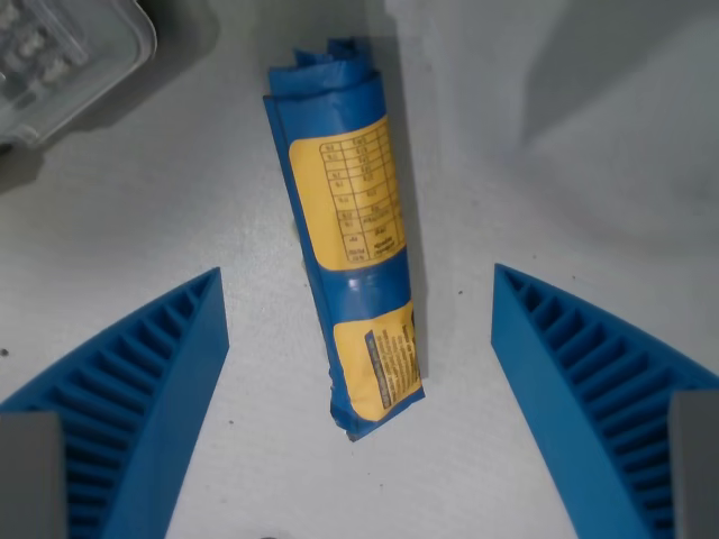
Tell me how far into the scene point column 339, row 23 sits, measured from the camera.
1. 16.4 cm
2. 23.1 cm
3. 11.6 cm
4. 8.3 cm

2

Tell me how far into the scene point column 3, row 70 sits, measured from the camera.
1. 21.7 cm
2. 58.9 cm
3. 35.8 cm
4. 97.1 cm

1

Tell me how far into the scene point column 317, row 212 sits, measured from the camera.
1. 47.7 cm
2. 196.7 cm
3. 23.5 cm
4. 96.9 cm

3

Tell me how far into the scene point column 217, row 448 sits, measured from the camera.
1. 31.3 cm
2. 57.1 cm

1

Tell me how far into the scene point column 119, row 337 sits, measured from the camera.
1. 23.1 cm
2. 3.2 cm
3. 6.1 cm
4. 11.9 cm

4

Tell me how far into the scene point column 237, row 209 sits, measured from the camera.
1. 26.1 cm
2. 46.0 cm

1

